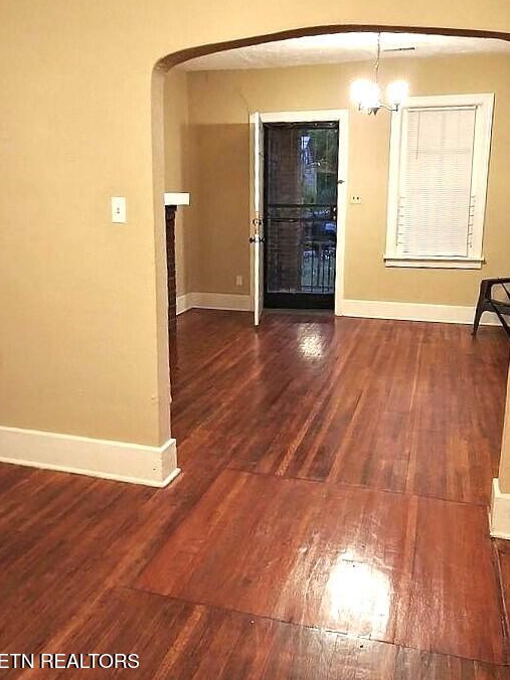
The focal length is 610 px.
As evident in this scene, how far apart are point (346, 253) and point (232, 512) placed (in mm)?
4503

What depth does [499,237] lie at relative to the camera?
6124 millimetres

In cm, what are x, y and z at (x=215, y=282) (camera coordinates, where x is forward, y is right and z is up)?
(721, -46, 68)

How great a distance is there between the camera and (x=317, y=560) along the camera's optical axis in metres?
2.26

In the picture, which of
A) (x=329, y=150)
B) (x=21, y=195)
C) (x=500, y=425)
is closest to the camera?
(x=21, y=195)

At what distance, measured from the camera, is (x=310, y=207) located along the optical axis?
282 inches

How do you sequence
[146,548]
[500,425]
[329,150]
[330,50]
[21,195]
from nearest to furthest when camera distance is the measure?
1. [146,548]
2. [21,195]
3. [500,425]
4. [330,50]
5. [329,150]

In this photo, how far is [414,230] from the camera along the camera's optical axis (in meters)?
6.36

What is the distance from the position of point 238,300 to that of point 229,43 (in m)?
4.84

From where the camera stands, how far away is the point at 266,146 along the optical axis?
6977 mm

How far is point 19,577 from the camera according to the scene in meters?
2.13

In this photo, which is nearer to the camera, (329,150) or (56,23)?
(56,23)

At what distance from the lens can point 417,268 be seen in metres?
6.41

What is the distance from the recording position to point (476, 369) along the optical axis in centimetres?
472

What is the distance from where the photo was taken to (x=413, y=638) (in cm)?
185

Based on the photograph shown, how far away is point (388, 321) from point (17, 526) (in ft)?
15.6

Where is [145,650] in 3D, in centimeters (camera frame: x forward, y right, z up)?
(180, -32, -91)

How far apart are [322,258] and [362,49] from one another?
7.80 ft

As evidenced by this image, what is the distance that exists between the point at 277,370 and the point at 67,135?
2.55 metres

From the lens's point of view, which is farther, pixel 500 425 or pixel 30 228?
pixel 500 425

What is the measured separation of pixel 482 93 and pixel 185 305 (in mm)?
3785

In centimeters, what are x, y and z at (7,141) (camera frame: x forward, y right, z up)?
(271, -110, 88)

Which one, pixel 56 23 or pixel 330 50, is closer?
pixel 56 23
